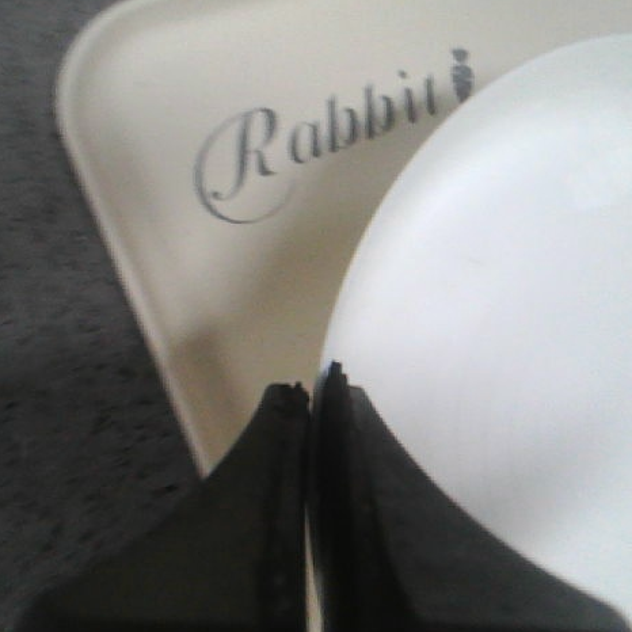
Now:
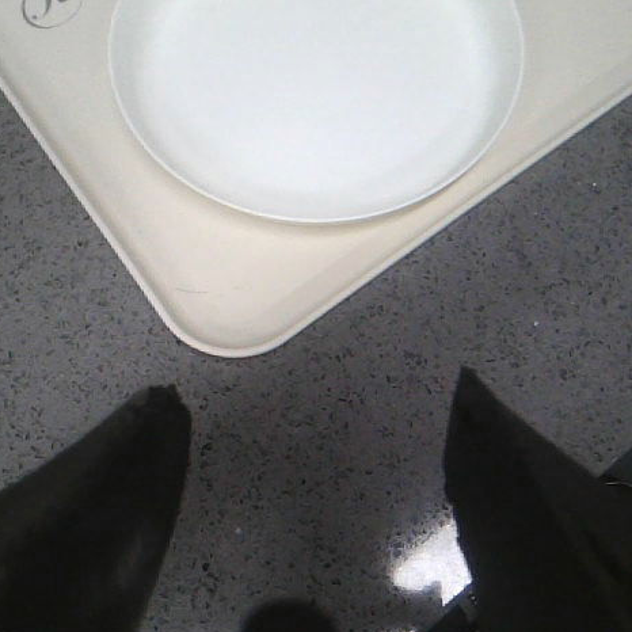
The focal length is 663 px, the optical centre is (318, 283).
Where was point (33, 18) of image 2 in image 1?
[213, 196]
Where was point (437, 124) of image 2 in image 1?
out of view
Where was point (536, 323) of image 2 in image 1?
out of view
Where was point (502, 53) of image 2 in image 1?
out of view
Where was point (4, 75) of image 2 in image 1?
[158, 310]
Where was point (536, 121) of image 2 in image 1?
out of view
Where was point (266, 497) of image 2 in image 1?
out of view
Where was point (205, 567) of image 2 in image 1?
out of view
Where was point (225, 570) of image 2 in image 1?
out of view
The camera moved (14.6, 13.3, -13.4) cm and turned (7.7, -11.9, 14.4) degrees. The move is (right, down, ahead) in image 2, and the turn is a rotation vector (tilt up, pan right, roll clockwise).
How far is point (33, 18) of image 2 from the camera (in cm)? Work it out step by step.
Match in image 1: (213, 196)
Lens distortion: small
Corrected for the turn = (213, 196) rotated by (-7.7, 11.9, -14.4) degrees = (344, 297)
Shift in x = 344 − 33 = 311 px
Pixels from centre = 344 − 318 = 26 px
Depth = (focal length × move right − pixels from centre × move ahead) / shift = (663 × 14.6 − 26 × (-13.4)) / 311 = (9679.8 − (-348.4)) / 311 = 10028.2 / 311 = 32.2 cm
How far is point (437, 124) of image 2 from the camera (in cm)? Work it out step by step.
Match in image 1: out of view, so can't triangulate
Depth ≈ 30.4 cm
